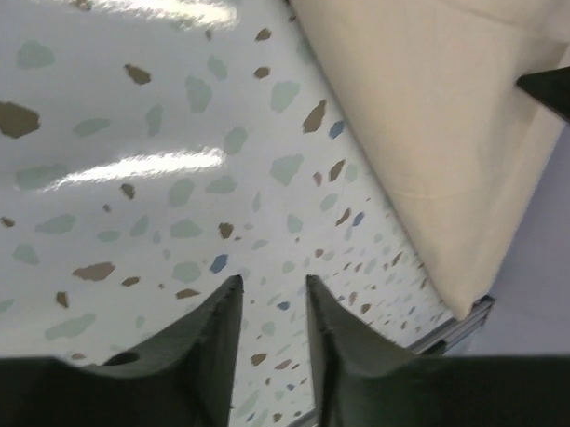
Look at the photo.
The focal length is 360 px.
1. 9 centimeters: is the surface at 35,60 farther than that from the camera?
Yes
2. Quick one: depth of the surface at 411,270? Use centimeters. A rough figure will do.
Looks like 46 centimeters.
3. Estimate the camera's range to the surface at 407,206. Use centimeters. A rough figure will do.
It's 33 centimeters away.
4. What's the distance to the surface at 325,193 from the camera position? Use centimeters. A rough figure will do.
About 30 centimeters from the camera.
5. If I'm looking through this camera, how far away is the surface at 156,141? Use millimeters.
Maybe 196 millimeters.
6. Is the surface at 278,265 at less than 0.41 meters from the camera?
Yes
